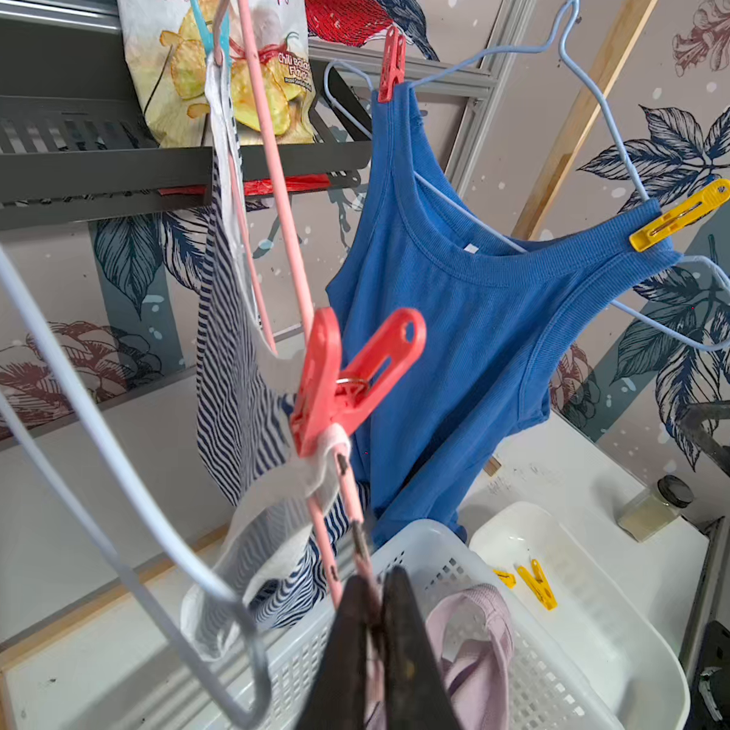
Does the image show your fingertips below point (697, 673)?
No.
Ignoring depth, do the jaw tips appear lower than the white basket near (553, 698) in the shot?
No.
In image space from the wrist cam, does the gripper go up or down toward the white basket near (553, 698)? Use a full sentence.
To aim directly at the white basket near (553, 698), the end effector must shift, in its own camera frame, down.
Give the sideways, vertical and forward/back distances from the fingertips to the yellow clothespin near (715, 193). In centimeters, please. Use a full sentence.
Measured from the fingertips in the gripper frame, the yellow clothespin near (715, 193) lies 20.7cm right, 5.9cm up and 19.8cm forward.
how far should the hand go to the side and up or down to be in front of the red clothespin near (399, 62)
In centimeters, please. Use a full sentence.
For a straight-on approach to the red clothespin near (399, 62), shift the end effector 2.5cm right and 14.0cm up.
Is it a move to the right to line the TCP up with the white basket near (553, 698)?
yes
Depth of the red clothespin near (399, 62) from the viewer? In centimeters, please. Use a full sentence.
The distance between the lens and the red clothespin near (399, 62) is 35.1cm.
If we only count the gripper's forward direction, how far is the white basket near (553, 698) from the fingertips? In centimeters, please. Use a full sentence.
In the pointing direction, the distance still to close between the jaws and the white basket near (553, 698) is 14.6cm.
